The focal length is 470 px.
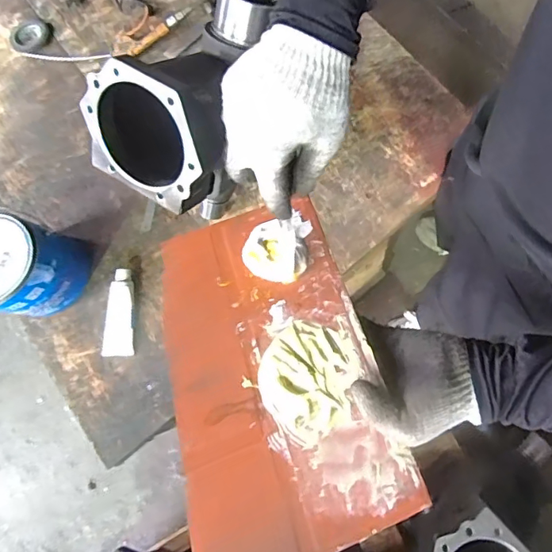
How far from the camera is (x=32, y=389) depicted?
1577 mm

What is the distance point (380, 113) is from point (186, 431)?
28.88 inches

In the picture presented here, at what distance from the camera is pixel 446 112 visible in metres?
0.90

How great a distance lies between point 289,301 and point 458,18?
4.657ft

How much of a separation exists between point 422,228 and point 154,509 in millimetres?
1008

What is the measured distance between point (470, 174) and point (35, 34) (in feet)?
3.58

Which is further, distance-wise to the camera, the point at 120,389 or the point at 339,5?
the point at 120,389

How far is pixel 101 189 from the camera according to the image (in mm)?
1023

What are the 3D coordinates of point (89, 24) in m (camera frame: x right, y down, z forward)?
(-0.423, -0.592, 1.101)

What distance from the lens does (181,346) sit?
46.7 cm

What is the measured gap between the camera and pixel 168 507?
138.5 cm

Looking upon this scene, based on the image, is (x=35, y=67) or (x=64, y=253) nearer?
(x=64, y=253)

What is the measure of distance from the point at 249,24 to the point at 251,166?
0.40m

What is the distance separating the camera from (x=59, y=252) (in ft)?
3.07

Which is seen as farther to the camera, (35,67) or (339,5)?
(35,67)

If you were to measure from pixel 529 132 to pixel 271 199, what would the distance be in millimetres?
211

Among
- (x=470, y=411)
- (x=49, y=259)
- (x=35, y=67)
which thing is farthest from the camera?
(x=35, y=67)

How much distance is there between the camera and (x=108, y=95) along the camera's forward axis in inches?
24.83

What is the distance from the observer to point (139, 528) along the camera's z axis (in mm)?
1407

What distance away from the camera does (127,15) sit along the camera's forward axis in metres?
1.10

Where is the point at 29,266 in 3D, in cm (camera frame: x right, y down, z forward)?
(-38.9, -3.1, 86.6)

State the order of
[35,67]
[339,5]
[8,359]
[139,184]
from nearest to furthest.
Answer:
[339,5] < [139,184] < [35,67] < [8,359]

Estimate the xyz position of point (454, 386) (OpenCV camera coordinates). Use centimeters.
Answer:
(15.0, 8.8, 39.1)
